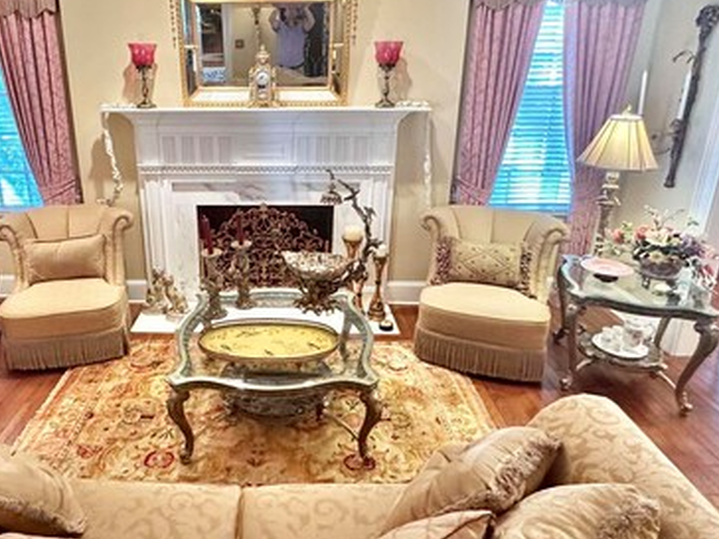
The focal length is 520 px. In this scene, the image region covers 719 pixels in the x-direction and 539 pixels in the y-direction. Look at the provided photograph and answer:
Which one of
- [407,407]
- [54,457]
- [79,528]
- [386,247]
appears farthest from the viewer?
[386,247]

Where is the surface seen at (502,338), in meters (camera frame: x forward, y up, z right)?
(3.26, -0.38, 0.78)

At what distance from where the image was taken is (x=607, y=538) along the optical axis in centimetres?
125

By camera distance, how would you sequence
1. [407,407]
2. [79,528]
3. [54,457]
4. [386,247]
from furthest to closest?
[386,247] → [407,407] → [54,457] → [79,528]

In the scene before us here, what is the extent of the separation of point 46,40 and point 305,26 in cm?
180

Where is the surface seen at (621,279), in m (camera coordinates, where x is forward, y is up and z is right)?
(3.38, -0.03, 1.47)

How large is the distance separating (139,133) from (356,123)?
155 centimetres

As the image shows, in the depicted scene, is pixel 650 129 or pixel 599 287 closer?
pixel 599 287

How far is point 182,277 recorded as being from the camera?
390 centimetres

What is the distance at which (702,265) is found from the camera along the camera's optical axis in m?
3.43

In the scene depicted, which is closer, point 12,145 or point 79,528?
point 79,528

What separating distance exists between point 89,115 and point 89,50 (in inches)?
17.9

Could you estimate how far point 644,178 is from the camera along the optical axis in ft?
13.3

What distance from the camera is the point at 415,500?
152cm

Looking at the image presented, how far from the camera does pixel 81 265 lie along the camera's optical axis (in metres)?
3.19

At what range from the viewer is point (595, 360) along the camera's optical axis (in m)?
3.46

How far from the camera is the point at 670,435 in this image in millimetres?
3083

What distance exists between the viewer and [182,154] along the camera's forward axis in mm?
3562

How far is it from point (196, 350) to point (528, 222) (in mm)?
2327

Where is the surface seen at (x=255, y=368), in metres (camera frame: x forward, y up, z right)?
(2.45, -0.45, -0.51)

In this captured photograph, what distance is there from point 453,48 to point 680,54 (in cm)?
137

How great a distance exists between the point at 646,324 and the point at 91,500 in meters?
3.42
